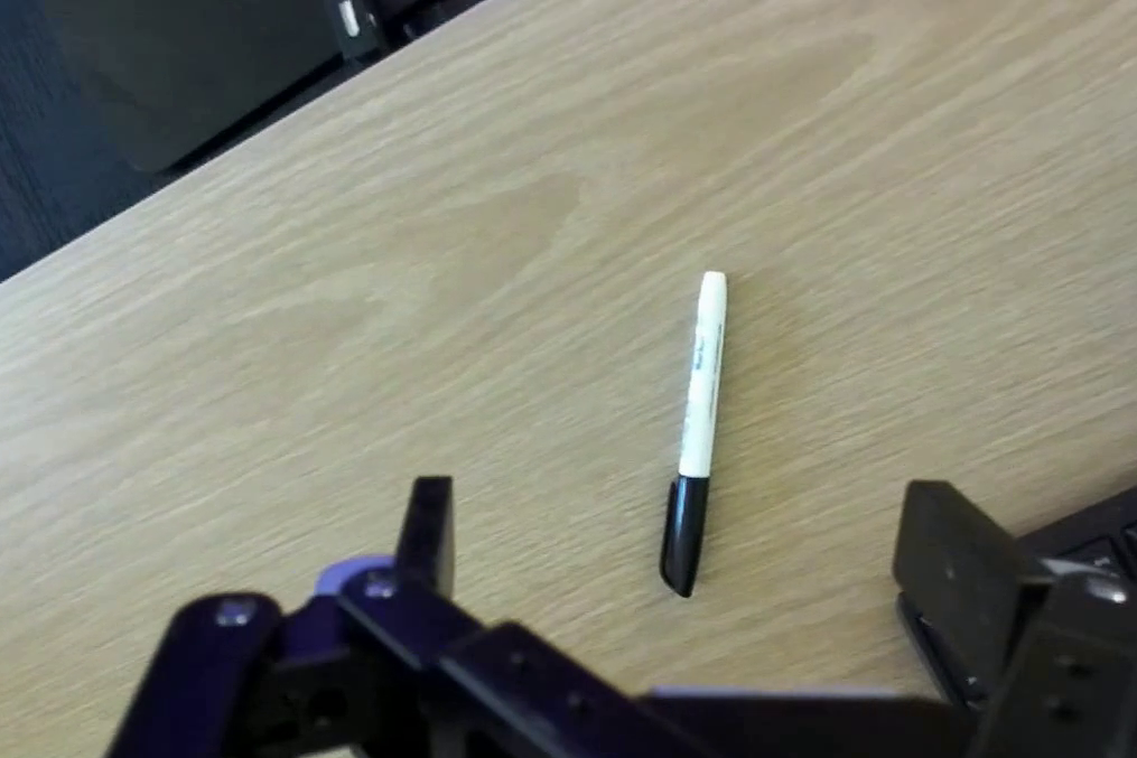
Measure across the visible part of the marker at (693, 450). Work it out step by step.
Physical size ≈ 14.0 cm
Edge pixels: (676, 591), (715, 272)
Size in the image = √((715 − 676)² + (591 − 272)²) = 321 px
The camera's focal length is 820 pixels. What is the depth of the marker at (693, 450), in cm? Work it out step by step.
Distance = focal length × physical size / size in the image = 820 × 14.0 / 321 = 35.8 cm
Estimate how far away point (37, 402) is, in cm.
41.2
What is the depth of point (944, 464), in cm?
35.0
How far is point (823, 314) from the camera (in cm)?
35.1
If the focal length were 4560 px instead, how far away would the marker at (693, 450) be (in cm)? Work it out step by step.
Distance = focal length × physical size / size in the image = 4560 × 14.0 / 321 = 198.9 cm
